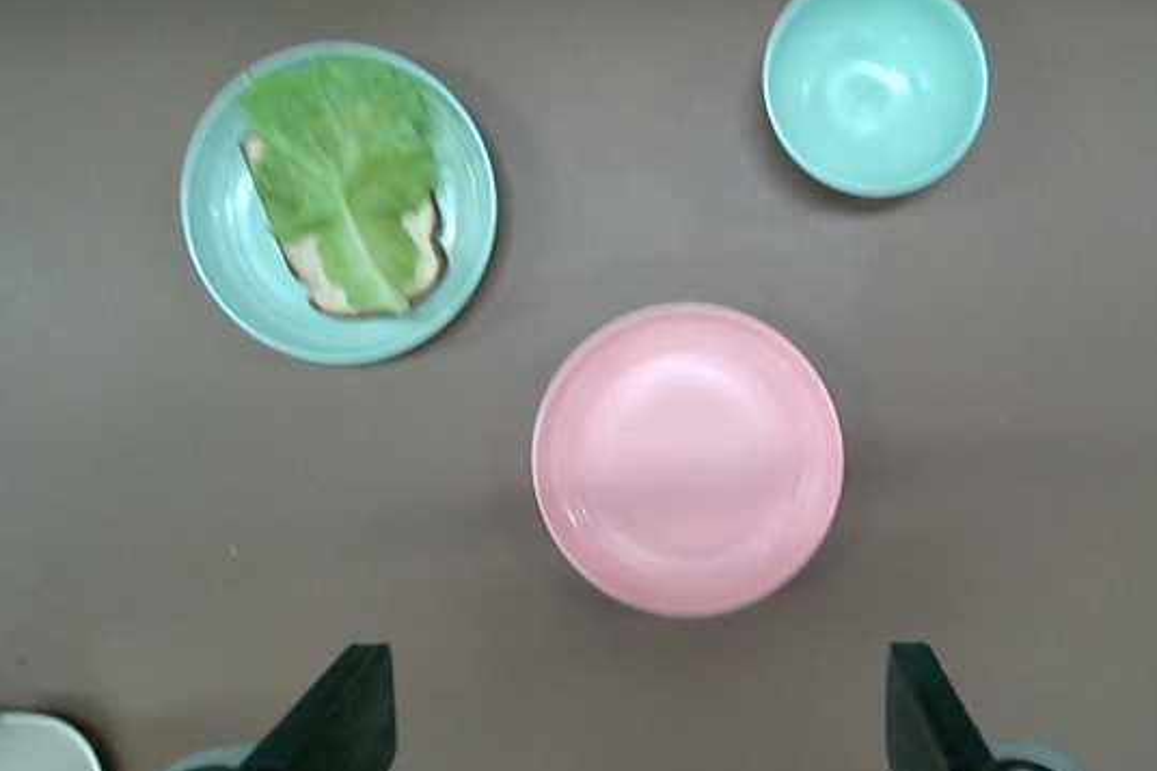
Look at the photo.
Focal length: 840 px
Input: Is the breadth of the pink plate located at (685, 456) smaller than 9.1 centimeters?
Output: No
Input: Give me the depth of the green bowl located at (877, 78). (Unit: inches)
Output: 21.2 inches
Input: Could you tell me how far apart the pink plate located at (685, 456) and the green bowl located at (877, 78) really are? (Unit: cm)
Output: 27.6 centimeters
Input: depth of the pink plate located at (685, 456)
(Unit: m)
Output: 0.557 meters
